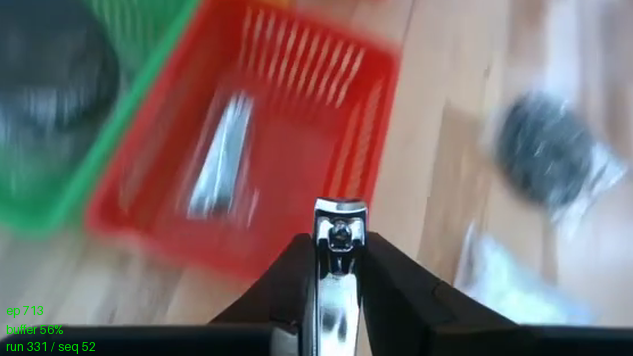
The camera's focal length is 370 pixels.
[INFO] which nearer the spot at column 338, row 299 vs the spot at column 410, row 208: spot at column 338, row 299
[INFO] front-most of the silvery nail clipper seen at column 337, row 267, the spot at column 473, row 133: silvery nail clipper seen at column 337, row 267
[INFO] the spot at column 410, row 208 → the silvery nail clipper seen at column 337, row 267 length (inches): 6.1
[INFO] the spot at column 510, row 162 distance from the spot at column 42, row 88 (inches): 11.8
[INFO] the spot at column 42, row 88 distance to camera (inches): 6.9
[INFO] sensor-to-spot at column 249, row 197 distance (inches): 8.8
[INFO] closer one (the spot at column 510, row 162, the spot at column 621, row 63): spot at column 510, row 162
